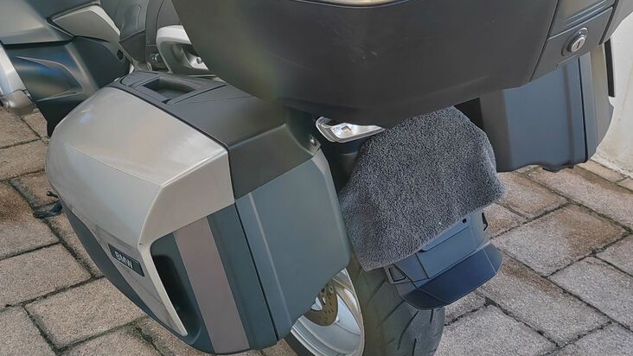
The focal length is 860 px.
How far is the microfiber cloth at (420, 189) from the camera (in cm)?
133.9
